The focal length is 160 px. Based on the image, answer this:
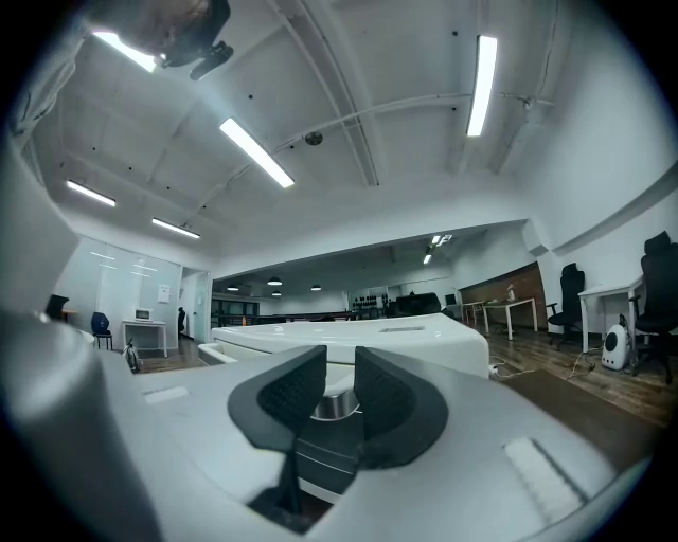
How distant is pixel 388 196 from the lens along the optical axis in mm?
2591

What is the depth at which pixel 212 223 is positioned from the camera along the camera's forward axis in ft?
11.602

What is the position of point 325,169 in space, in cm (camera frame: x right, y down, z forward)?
(-25.5, -165.4, 241.7)

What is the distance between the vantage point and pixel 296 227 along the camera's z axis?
320.4 cm

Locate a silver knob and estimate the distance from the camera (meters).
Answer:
(337, 407), 0.090 meters

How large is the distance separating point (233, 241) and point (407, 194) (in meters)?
4.444

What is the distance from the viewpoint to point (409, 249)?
167.50 inches

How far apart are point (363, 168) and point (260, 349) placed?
9.418 ft

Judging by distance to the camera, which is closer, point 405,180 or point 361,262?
point 405,180

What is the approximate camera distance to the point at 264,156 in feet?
4.987

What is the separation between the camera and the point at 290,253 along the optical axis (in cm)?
318.2

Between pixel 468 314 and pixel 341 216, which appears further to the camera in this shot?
pixel 468 314

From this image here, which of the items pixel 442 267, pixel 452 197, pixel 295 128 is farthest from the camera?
pixel 442 267

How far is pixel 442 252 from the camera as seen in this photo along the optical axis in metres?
4.056

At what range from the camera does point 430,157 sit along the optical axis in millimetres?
2119

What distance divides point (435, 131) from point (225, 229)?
5216 mm

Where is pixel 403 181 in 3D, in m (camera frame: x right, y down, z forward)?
(1.102, -1.545, 2.521)

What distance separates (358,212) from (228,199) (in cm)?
274.4
